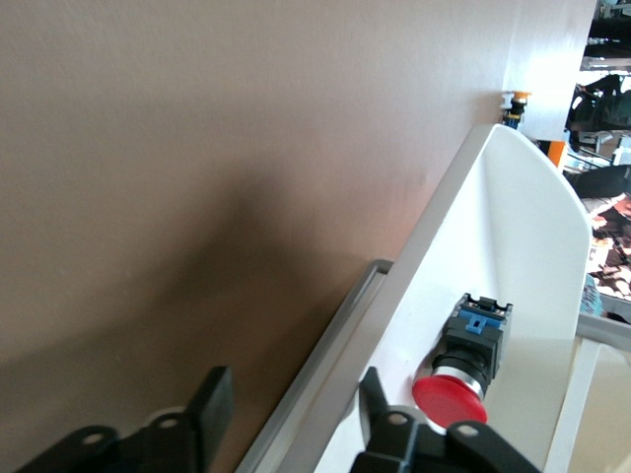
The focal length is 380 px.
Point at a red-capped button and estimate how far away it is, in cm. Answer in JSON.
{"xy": [444, 398], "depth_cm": 19.5}
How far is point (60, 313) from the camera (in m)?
0.19
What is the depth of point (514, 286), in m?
0.30
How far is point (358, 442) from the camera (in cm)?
18.0
